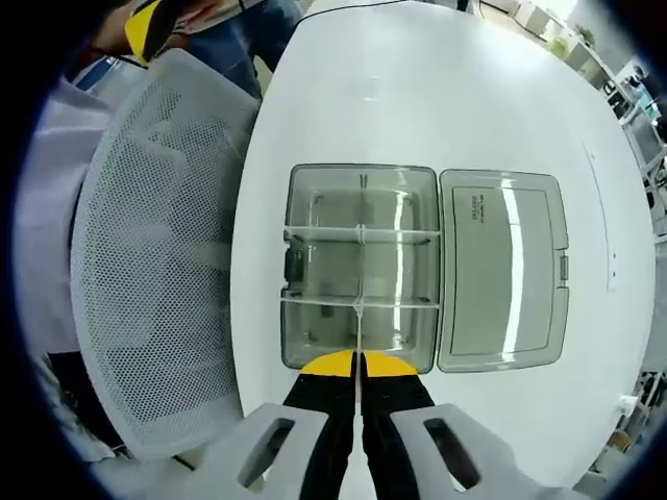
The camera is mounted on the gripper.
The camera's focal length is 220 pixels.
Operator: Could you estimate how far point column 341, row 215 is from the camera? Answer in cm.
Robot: 20.3cm.
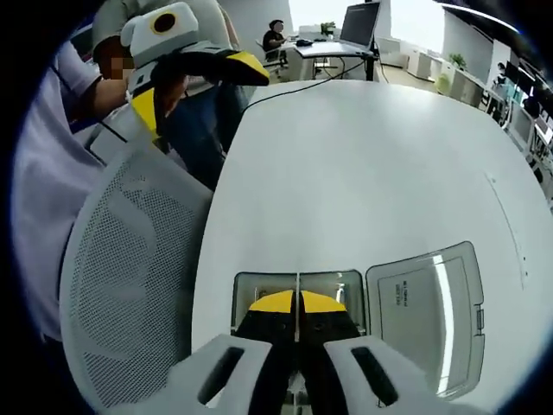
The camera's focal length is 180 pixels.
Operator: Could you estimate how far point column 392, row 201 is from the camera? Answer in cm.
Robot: 22.9cm.
